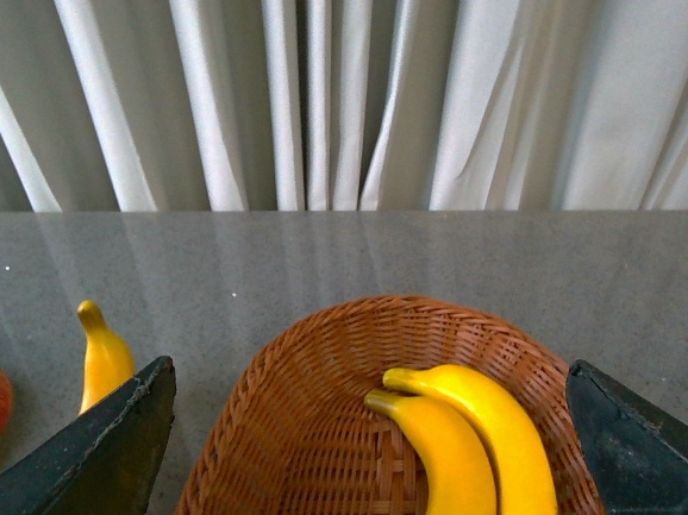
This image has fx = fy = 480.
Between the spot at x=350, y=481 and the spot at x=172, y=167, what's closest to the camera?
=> the spot at x=350, y=481
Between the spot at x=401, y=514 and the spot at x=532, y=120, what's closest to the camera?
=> the spot at x=401, y=514
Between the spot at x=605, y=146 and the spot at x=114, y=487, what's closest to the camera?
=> the spot at x=114, y=487
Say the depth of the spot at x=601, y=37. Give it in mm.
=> 553 millimeters
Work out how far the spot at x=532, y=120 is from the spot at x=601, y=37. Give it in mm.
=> 112 millimeters
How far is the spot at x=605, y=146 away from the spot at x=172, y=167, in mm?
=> 593 millimeters
